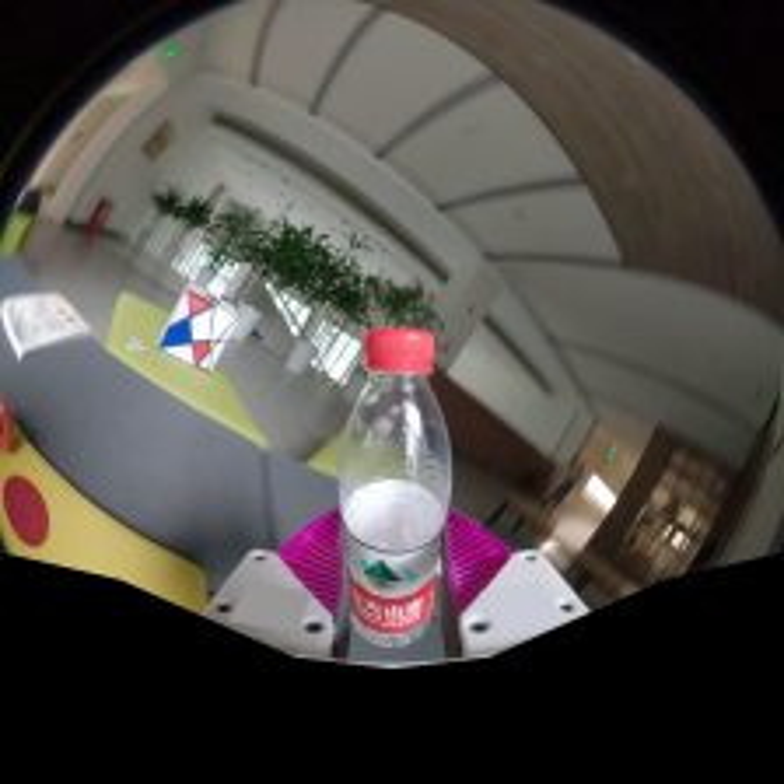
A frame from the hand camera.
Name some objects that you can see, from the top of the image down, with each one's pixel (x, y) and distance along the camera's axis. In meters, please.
- green potted plant: [194, 215], 4.211 m
- yellow-green bench: [327, 460], 0.935 m

